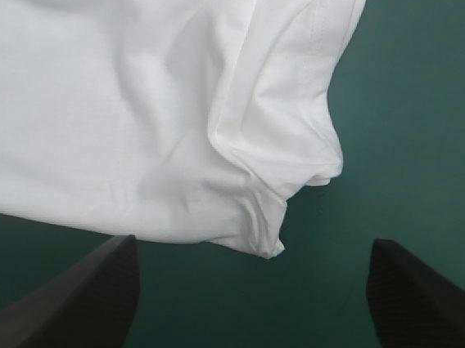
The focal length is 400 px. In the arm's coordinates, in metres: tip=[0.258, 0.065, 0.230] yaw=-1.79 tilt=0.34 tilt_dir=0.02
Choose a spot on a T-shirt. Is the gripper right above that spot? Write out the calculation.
T-shirt: at (158, 113)
Going straight down, the gripper lands at: (268, 207)
Gap right in the picture ≈ -0.076 m
Gap up in the picture ≈ 0.059 m
Picture right, in the arm's axes = (cos(yaw), sin(yaw)) = (cos(-1.79), sin(-1.79)) = (-0.217, -0.976)
Picture up, in the arm's axes = (-sin(yaw), cos(yaw)) = (0.976, -0.217)
Move = gap right × picture right + gap up × picture up = -0.076 × (-0.217, -0.976) + 0.059 × (0.976, -0.217) = (0.074, 0.061) m
Target = tip + move = (0.258, 0.065) + (0.074, 0.061) = (0.332, 0.126) m
Length of the move = √(0.074² + 0.061²) = 0.096 m
Lined up (within 0.02 m)? 0.096 ≥ 0.02, so no
